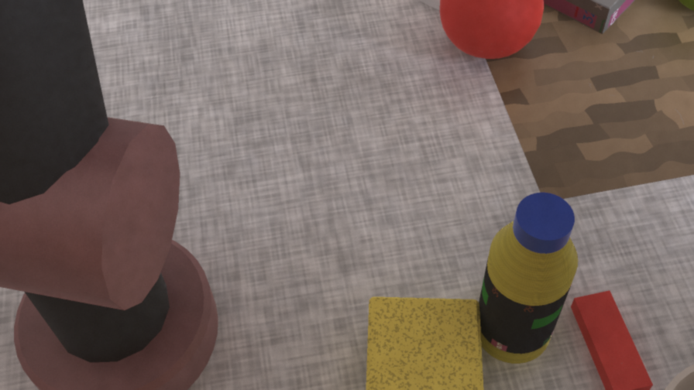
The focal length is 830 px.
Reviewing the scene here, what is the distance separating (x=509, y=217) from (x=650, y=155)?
12.2 centimetres

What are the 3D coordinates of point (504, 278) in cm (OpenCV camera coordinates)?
(8.6, 4.6, 45.6)

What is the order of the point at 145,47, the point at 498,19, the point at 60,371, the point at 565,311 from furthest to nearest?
the point at 145,47, the point at 498,19, the point at 565,311, the point at 60,371

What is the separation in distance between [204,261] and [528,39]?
0.983 feet

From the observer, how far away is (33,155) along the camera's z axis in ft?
1.178

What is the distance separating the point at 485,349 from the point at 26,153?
1.005 ft

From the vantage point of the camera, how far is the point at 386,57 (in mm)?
683

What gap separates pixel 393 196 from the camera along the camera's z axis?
1.979 feet

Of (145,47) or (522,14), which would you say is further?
(145,47)

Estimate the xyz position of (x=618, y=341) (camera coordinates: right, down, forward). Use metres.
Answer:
(0.169, 0.091, 0.519)

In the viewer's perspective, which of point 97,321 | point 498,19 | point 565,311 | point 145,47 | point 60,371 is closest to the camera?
point 97,321

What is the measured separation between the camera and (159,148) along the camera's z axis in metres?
0.420

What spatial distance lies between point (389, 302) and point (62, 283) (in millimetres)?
203

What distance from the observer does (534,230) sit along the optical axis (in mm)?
428

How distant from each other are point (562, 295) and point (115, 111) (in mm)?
379

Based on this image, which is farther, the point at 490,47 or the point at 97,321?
the point at 490,47

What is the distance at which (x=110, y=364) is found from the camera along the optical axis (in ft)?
1.628

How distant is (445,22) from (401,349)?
278 mm

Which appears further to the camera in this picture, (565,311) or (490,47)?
(490,47)

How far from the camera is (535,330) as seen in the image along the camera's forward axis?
1.599 feet

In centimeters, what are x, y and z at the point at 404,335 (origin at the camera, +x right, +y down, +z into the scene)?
(3.5, 8.4, 50.0)

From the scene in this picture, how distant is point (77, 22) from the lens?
13.75 inches

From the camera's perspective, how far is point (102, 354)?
489 millimetres
